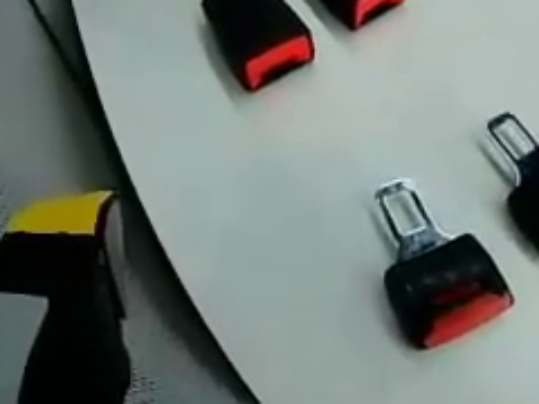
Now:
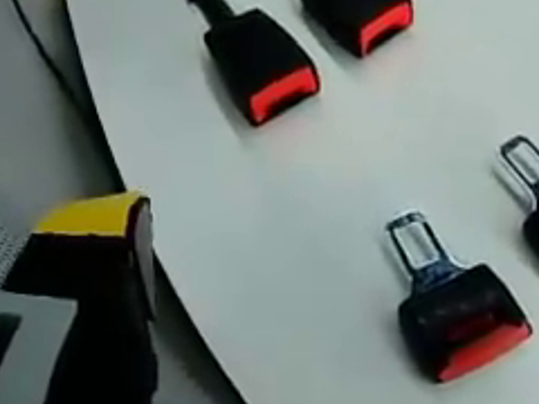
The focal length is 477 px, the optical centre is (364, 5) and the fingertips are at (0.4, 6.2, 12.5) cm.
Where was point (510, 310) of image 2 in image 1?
[494, 281]
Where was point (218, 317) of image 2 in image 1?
[208, 279]
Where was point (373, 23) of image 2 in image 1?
out of view
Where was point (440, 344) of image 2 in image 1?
[423, 310]
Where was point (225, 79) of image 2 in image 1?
[221, 45]
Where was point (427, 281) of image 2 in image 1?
[414, 248]
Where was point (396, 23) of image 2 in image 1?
out of view
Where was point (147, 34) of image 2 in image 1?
out of view
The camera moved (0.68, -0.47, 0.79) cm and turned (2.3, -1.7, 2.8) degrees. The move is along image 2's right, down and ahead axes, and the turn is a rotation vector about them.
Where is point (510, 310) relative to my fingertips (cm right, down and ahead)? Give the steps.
Same point in image 1: (494, 281)
Lens distortion: too large to triangulate
Depth by eye ≈ 17.7 cm
Right of the camera ≈ 6.6 cm
Down from the camera ≈ 13.9 cm
Offset = (right, down, depth) - fingertips = (6.6, 13.9, 17.7) - (0.4, 6.2, 12.5) = (6.2, 7.7, 5.2) cm
Between the fingers? no
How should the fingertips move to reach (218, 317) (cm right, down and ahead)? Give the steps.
Same point in image 1: (208, 279)
Lens distortion: too large to triangulate
Depth by eye ≈ 19.0 cm
Right of the camera ≈ -7.2 cm
Down from the camera ≈ 15.4 cm
Offset = (right, down, depth) - fingertips = (-7.2, 15.4, 19.0) - (0.4, 6.2, 12.5) = (-7.6, 9.2, 6.5) cm
Between the fingers? no
